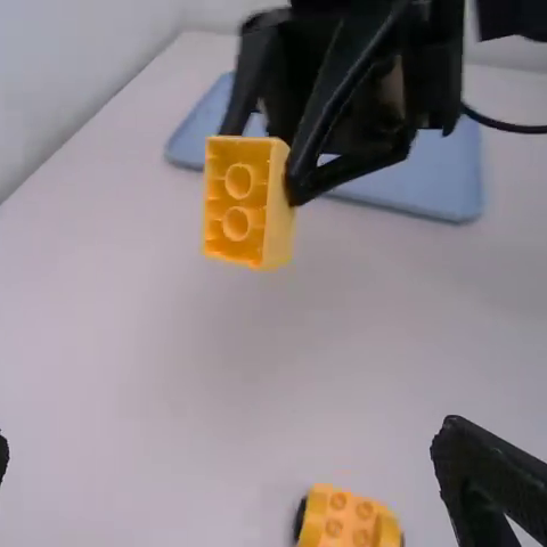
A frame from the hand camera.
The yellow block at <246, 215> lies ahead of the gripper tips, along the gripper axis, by 80 millimeters.
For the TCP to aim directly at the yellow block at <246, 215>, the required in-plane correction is 11 millimeters right and 23 millimeters up.
